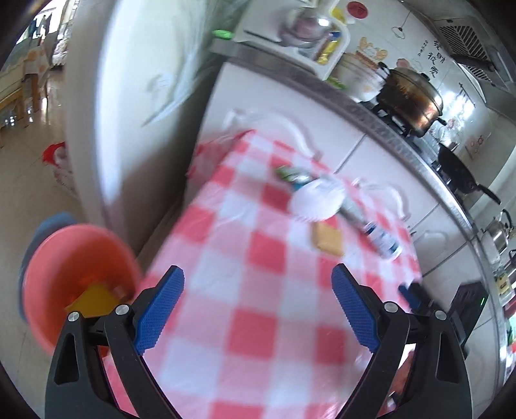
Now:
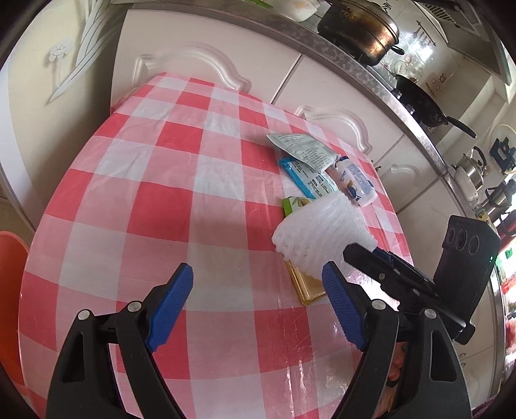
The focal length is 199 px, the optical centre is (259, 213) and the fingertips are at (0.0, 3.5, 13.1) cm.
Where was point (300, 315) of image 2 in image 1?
[325, 334]
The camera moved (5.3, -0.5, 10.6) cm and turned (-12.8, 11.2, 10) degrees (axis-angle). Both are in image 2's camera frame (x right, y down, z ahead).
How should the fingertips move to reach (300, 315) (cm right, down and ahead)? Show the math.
Match in image 1: (325, 334)
Lens distortion: too large to triangulate
Depth by eye ≈ 16.8 cm
Right of the camera ≈ 3.9 cm
Down from the camera ≈ 9.7 cm
Offset = (right, down, depth) - fingertips = (3.9, 9.7, 16.8) - (0.0, 3.5, 13.1) = (3.9, 6.2, 3.7) cm
Between the fingers? no
